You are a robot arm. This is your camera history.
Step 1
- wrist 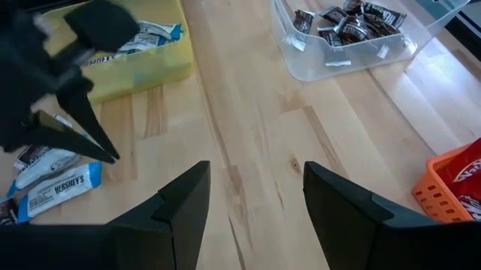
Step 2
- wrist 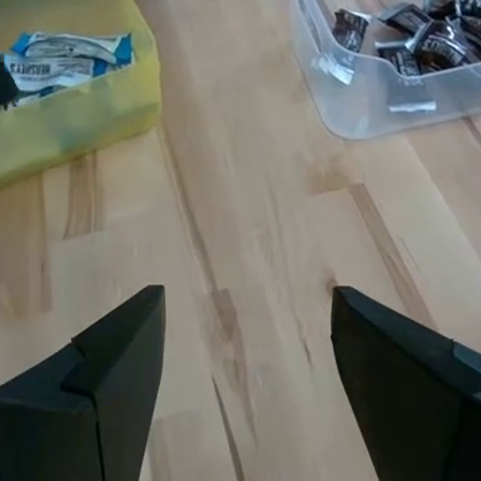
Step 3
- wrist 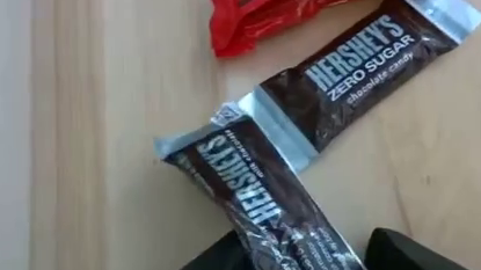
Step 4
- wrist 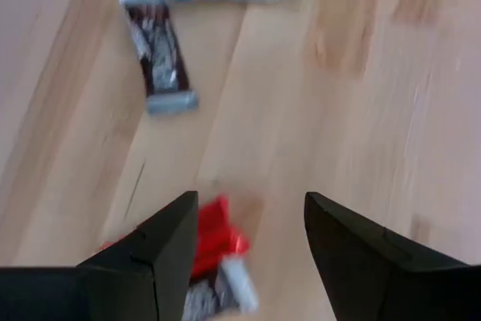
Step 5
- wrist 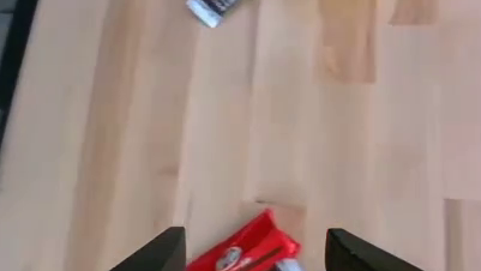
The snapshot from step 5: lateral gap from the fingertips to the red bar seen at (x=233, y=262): left: 0.8 centimeters
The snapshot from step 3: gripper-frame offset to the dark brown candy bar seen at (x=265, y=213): left: 1.5 centimeters, up: 2.1 centimeters, back: 1.9 centimeters
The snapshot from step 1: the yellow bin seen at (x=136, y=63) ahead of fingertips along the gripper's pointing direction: 20.3 centimeters
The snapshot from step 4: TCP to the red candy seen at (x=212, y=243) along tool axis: 3.4 centimeters
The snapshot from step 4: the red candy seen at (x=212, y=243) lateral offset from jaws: left: 2.0 centimeters
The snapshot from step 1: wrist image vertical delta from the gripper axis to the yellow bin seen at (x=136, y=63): up: 3.3 centimeters
